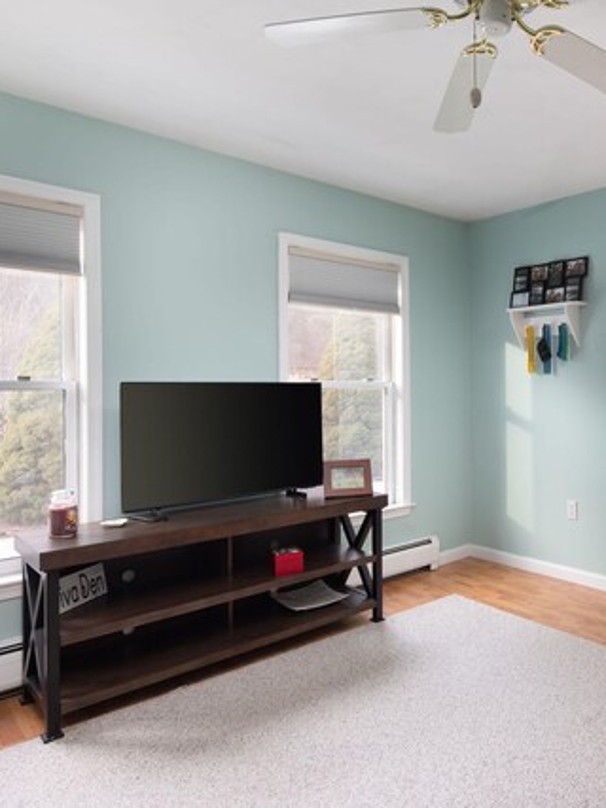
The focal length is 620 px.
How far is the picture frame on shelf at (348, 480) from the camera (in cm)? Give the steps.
Edges: (323, 477), (372, 477)
Actual size: about 25.6 cm
Apparent size = 372 - 323 = 49 px
Depth = focal length * actual size / apparent size = 620 * 25.6 / 49 = 323.9 cm
